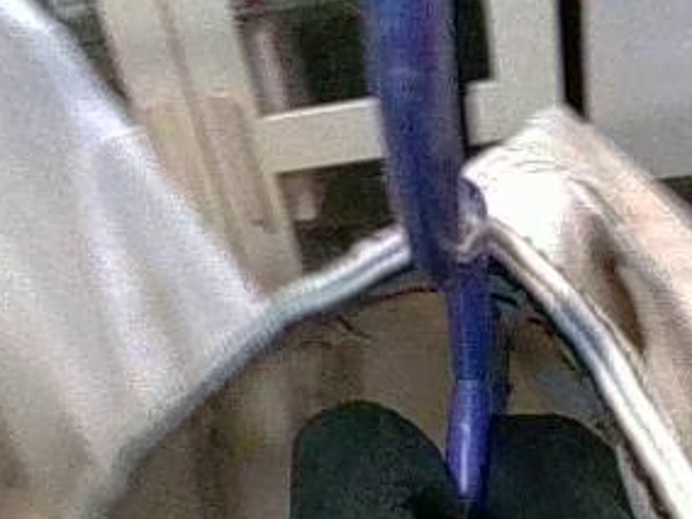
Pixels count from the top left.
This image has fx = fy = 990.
Query: Range to pixel x=349, y=515, in centimeters? Tell me briefly.
Result: Pixel x=349, y=515 has a depth from the camera of 7.0 cm.
Query: What distance separates pixel x=437, y=266 from the camera, in centimeters? Tell me briefly.
Result: In camera coordinates, pixel x=437, y=266 has a depth of 7.8 cm.
Query: Work out how far pixel x=439, y=244 is from the camera's viewpoint. In centimeters, please. Tell me briefly.
Result: Pixel x=439, y=244 is at a depth of 7.6 cm.
Query: Please estimate how far pixel x=281, y=23 lies from pixel x=439, y=244. In centimeters, please. Tell me briefly.
Result: The Euclidean distance from pixel x=281, y=23 to pixel x=439, y=244 measures 89.3 cm.
Query: Which sits further from the lens, pixel x=281, y=23 or pixel x=646, y=417? Tell me briefly.
Result: Checking pixel x=646, y=417 against pixel x=281, y=23, the farther from the camera turns out to be pixel x=281, y=23.
Query: Where along the depth axis is pixel x=483, y=232, counting from the camera, in centimeters? Tell me briefly.
Result: The camera is separated from pixel x=483, y=232 by 8.1 cm.
